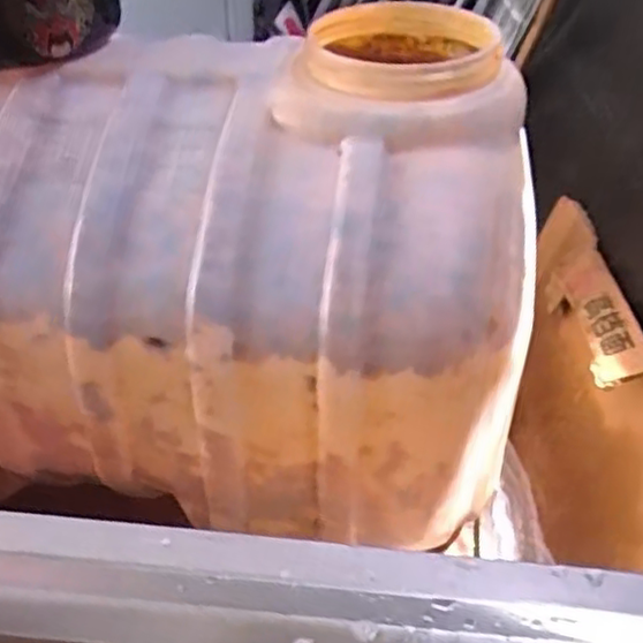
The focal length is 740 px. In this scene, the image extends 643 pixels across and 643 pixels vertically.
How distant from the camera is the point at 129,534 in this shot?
46.2cm

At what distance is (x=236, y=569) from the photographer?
446mm

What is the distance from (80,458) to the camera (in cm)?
97.0

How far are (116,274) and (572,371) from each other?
762 millimetres

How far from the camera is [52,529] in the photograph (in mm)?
461

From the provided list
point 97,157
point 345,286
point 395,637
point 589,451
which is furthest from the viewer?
point 589,451

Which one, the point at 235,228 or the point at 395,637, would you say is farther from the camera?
the point at 235,228

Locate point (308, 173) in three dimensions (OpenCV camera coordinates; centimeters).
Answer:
(-1.6, -16.9, 84.5)

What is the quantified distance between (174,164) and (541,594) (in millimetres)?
633

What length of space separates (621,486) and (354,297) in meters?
0.55

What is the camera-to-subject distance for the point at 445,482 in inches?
35.90

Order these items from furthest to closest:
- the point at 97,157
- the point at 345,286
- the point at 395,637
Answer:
the point at 97,157
the point at 345,286
the point at 395,637

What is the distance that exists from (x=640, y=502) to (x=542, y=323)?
42.8cm

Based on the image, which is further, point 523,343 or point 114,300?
point 523,343

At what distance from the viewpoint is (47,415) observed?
3.001ft

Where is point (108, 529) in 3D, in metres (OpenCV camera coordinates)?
(-0.136, 0.133, 0.463)

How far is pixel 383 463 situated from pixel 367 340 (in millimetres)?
173

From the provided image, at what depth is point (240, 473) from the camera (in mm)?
923

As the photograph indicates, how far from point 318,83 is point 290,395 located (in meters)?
0.39

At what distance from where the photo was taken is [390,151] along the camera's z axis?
857 millimetres

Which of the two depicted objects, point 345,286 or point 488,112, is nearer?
point 345,286

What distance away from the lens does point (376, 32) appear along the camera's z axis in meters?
1.13

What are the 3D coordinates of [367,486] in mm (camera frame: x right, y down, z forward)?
(55, 203, 908)
